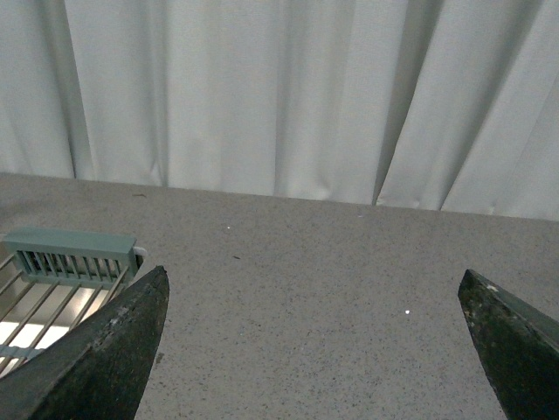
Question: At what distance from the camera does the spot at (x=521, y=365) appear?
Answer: 77 mm.

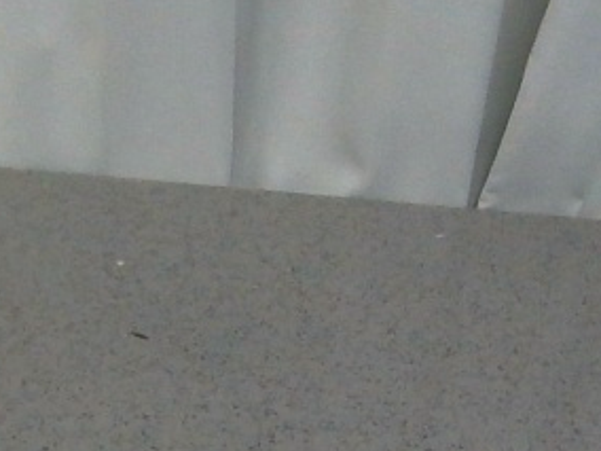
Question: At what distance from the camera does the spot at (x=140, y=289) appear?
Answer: 548 mm.

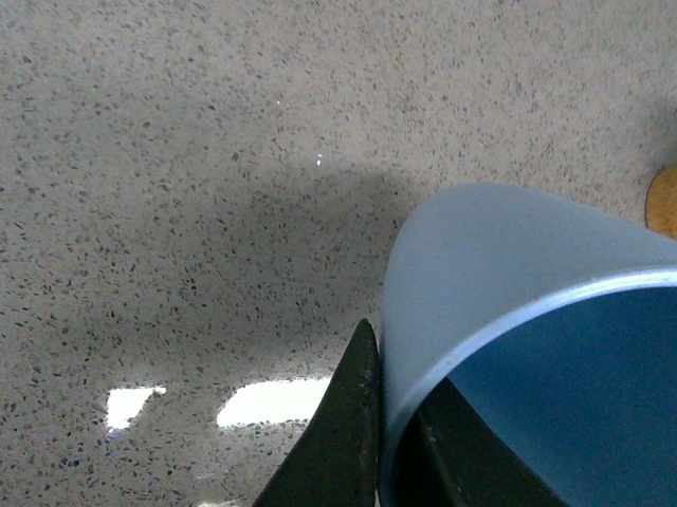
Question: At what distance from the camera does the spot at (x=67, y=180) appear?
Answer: 174 mm.

